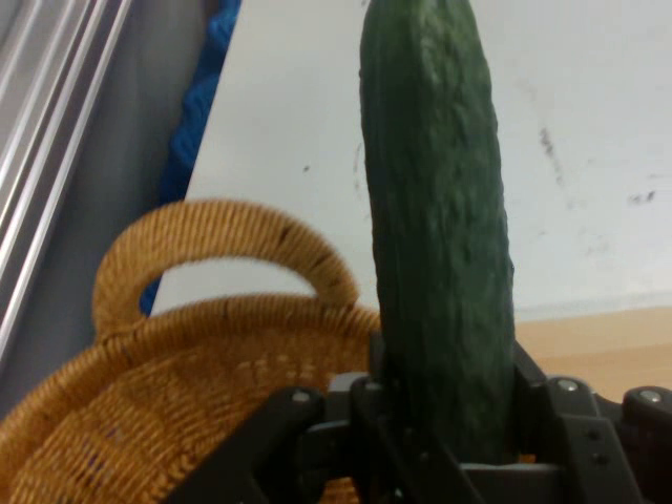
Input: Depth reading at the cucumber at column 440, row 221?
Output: ~129 mm
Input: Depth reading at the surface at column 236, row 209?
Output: ~236 mm
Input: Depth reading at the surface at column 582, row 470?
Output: ~99 mm
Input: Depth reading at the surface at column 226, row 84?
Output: ~432 mm
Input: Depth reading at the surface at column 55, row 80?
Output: ~495 mm
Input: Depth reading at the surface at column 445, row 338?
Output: ~132 mm
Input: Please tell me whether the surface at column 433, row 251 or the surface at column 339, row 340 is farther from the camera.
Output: the surface at column 339, row 340
